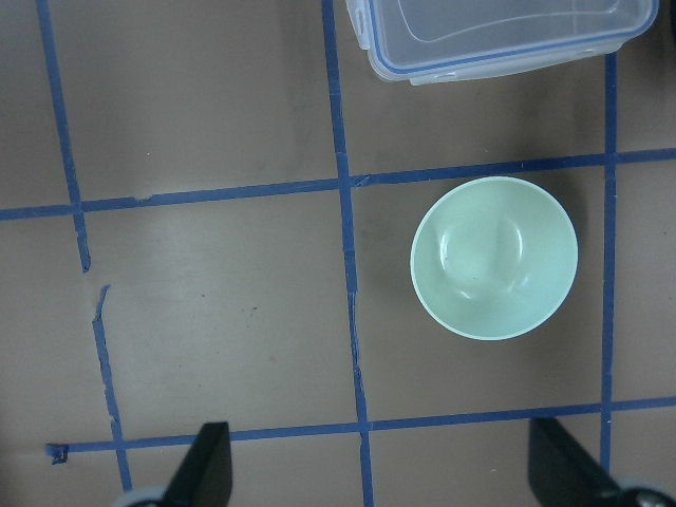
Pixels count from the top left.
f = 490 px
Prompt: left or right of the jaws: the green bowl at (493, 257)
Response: Right

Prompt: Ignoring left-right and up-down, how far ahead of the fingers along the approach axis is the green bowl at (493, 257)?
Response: 295 mm

